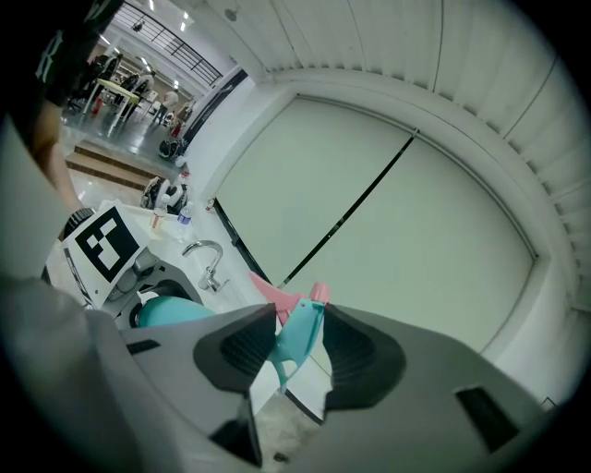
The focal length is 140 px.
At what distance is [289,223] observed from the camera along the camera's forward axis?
52.75 inches

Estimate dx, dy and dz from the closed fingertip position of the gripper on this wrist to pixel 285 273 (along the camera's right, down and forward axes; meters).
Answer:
(-0.114, 0.305, 1.177)

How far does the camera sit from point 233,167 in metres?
1.90

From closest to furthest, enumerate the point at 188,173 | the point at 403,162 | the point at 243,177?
the point at 403,162 < the point at 243,177 < the point at 188,173

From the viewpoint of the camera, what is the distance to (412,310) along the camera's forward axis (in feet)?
2.60

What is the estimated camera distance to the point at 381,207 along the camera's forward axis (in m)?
1.01

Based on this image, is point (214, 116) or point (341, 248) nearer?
point (341, 248)

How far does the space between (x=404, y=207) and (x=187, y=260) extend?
149.0cm

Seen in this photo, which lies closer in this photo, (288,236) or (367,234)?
(367,234)

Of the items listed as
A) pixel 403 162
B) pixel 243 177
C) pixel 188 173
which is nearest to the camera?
pixel 403 162

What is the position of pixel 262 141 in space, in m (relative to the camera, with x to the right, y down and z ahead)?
(-0.509, -1.336, 1.718)

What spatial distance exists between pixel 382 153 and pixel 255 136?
1757 mm

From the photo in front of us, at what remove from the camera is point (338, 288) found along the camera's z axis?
1.06 m

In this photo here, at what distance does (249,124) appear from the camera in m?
1.63

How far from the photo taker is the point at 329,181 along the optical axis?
4.028ft

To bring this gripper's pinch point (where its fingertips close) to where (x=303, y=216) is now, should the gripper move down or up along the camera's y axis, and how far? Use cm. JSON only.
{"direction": "up", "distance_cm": 23.5}

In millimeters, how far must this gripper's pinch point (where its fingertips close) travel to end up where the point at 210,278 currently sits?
574

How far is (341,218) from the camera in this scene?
1137 millimetres

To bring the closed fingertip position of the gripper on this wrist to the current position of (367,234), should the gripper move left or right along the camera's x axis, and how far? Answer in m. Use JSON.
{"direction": "right", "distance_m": 0.554}

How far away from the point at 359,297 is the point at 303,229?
0.74 m

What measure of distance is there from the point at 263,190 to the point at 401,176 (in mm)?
1397

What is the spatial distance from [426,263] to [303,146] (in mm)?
1627

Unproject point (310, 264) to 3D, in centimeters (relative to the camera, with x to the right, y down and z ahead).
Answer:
(10.5, 25.0, 119.3)

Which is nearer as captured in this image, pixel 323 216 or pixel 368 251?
pixel 368 251

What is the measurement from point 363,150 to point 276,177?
3.121 feet

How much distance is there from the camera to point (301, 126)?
1.48m

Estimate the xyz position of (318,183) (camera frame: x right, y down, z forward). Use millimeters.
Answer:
(186, -503, 1271)
